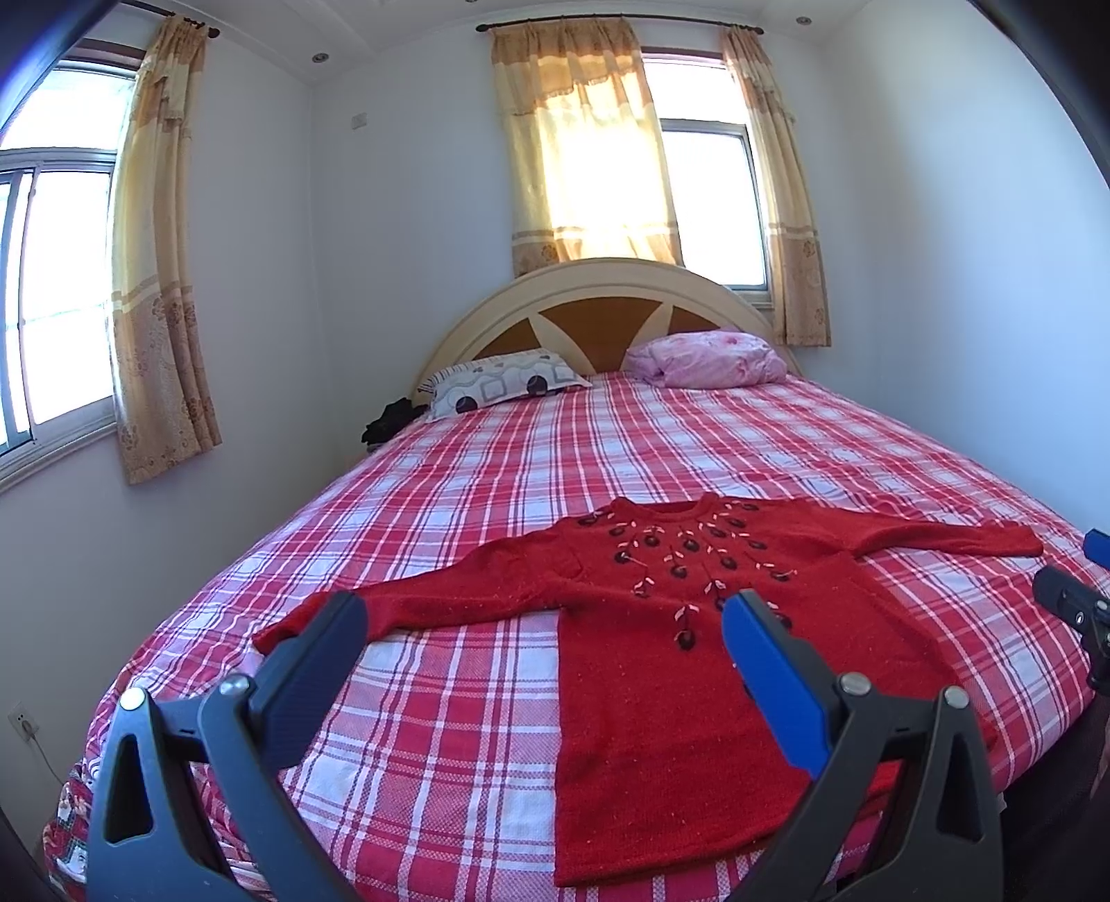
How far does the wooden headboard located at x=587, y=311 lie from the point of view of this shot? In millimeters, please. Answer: 1847 millimeters
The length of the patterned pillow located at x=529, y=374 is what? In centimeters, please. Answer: 52.7 centimeters
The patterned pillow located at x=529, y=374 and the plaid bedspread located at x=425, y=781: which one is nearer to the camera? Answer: the plaid bedspread
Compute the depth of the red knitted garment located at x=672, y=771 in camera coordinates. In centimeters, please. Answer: 23.7 centimeters
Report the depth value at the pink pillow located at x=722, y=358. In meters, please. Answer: 1.447 meters
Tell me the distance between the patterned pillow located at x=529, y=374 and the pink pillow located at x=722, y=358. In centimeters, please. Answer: 73.3 centimeters
